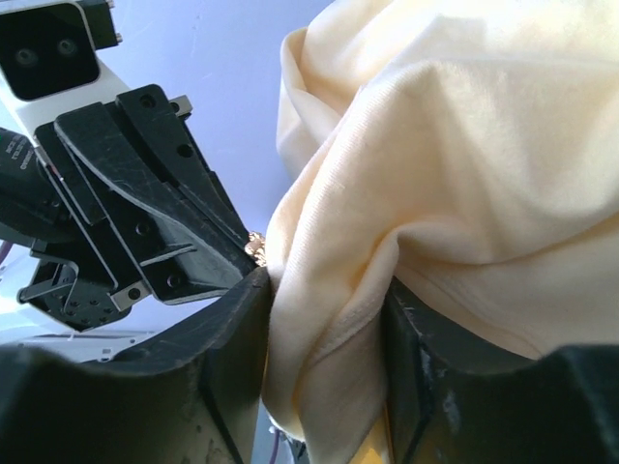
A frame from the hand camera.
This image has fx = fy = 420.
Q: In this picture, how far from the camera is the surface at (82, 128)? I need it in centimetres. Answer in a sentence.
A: The camera sees the surface at (82, 128) at a depth of 19.1 centimetres.
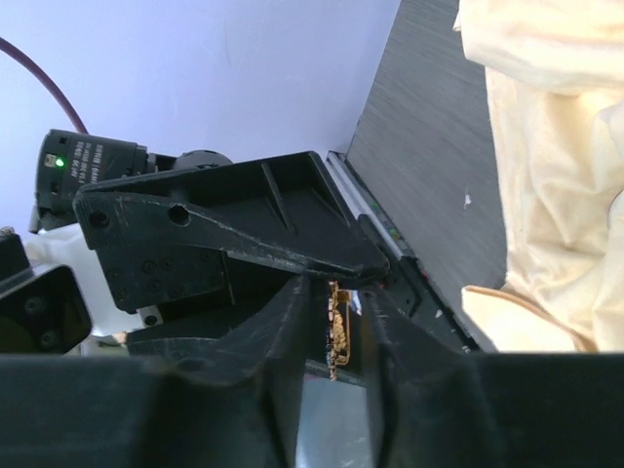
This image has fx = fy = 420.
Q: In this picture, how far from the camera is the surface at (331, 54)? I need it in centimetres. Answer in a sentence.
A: The camera sees the surface at (331, 54) at a depth of 68.8 centimetres.
